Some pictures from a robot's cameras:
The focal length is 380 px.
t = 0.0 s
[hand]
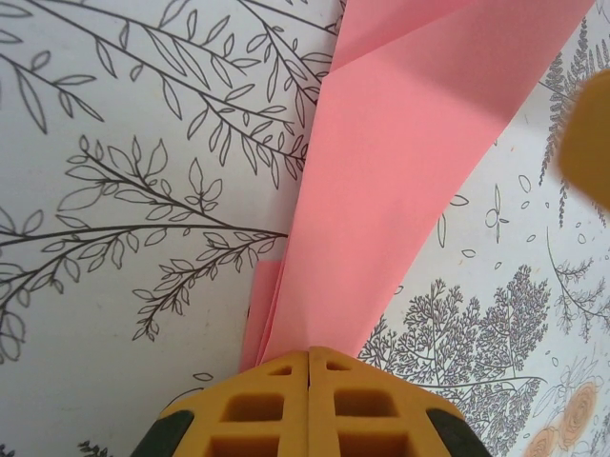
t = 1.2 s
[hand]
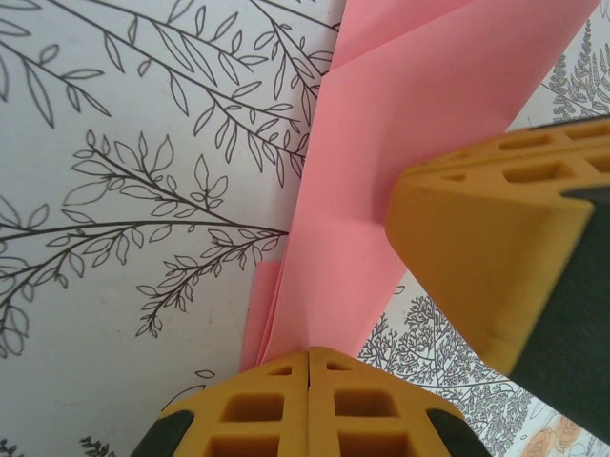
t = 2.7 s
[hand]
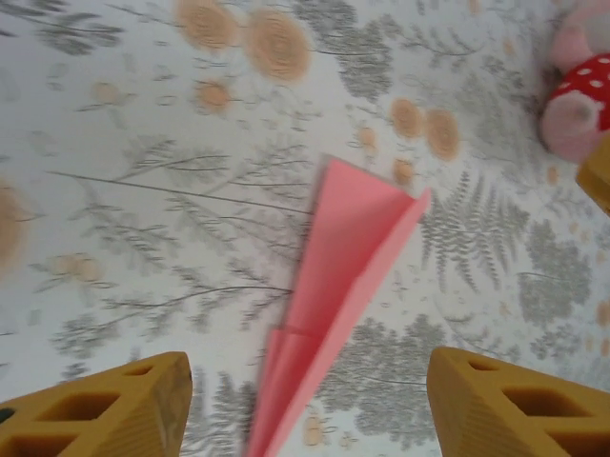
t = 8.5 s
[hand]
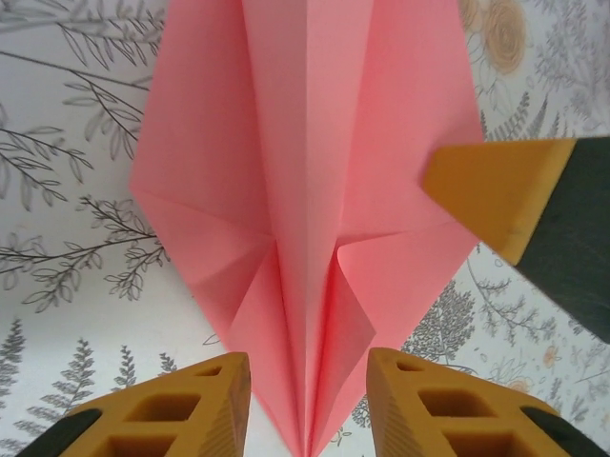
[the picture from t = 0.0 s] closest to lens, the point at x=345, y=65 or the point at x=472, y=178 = the point at x=345, y=65
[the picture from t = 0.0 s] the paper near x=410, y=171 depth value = 0.101 m
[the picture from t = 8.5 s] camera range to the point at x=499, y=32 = 0.201 m
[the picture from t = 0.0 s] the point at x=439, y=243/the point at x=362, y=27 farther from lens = the point at x=439, y=243
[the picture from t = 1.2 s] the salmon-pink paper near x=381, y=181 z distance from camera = 0.091 m
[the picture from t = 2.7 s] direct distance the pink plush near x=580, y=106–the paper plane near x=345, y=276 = 0.275 m
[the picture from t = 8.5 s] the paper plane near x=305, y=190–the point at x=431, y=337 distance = 0.137 m
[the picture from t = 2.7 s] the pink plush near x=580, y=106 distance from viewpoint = 0.324 m
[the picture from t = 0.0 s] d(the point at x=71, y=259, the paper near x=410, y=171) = 0.081 m
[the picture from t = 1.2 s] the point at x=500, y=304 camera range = 0.064 m
